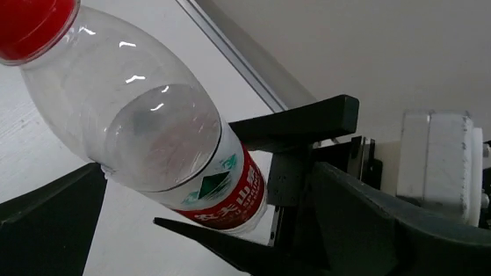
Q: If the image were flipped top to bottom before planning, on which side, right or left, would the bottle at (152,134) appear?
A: left
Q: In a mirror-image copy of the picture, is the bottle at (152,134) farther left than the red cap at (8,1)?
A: yes
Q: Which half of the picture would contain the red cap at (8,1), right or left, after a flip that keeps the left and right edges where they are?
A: left
